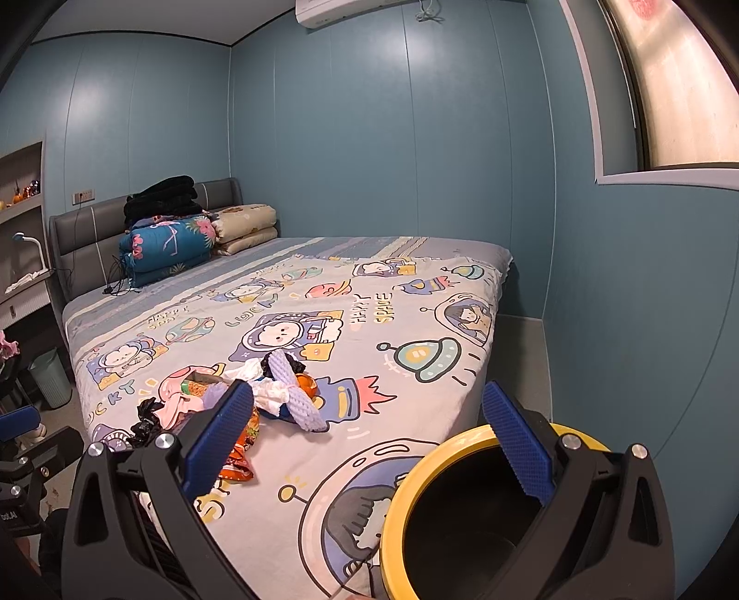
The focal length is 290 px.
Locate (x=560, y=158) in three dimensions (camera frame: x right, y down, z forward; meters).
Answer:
(1.010, -0.752, 1.112)

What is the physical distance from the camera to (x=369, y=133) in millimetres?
1683

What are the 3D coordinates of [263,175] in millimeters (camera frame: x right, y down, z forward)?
(-926, -1099, 2207)

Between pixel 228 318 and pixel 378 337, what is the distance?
493mm

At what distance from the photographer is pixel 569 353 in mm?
862

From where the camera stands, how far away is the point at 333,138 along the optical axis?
1.81 metres

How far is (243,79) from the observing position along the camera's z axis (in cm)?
191.9

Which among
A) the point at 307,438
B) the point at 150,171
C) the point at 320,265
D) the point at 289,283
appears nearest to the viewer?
the point at 307,438

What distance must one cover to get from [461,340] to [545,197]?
4.225ft

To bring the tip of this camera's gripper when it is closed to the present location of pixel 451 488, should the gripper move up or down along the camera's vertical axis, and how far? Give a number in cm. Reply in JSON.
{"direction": "down", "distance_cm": 17.7}

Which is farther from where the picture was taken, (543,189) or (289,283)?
(543,189)

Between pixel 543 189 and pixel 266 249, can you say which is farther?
pixel 266 249

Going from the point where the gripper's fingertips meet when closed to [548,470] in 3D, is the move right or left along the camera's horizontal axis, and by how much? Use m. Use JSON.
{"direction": "right", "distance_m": 0.055}

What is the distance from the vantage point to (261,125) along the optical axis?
203.3 cm

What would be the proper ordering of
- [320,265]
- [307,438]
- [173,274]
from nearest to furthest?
[307,438]
[320,265]
[173,274]

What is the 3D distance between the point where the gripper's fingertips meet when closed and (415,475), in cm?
18.0

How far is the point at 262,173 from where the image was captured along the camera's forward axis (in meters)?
2.21

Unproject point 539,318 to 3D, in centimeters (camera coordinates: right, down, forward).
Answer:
(110.1, 12.1, 160.4)

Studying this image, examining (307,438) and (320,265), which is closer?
(307,438)

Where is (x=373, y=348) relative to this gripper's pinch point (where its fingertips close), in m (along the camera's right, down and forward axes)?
(0.008, 0.067, 0.471)

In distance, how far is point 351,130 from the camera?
5.665 ft

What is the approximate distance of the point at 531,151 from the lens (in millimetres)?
1272

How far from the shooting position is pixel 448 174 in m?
1.57

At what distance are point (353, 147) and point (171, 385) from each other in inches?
71.60

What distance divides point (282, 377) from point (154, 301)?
106.1cm

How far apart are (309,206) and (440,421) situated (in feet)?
6.66

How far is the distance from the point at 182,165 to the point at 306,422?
2.58 meters
